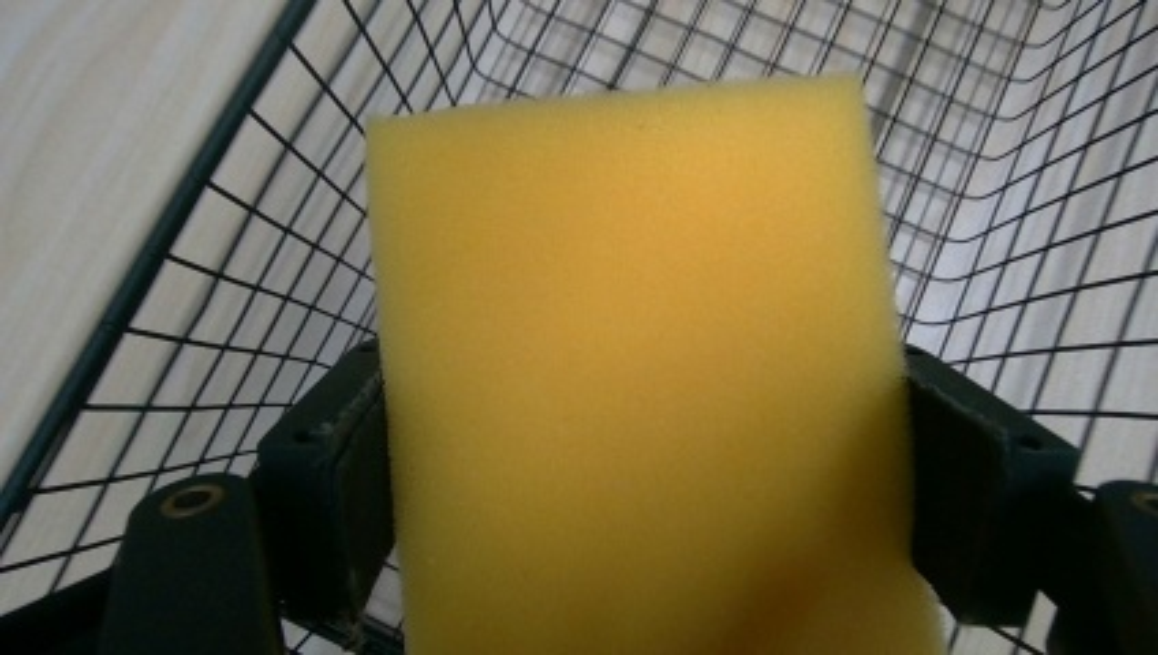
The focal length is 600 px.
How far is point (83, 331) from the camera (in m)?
0.160
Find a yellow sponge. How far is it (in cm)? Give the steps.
Pixel: (640, 353)
Edges: (389, 405), (900, 361)
Apparent span = sqrt((900 - 389)^2 + (405 - 361)^2) = 513 px
Physical span ≈ 6.8 cm
Distance = focal length * physical span / apparent span = 600 * 6.8 / 513 = 8.0 cm
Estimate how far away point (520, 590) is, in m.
0.075
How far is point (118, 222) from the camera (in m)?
0.163
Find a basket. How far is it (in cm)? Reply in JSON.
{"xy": [1011, 85], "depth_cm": 17.3}
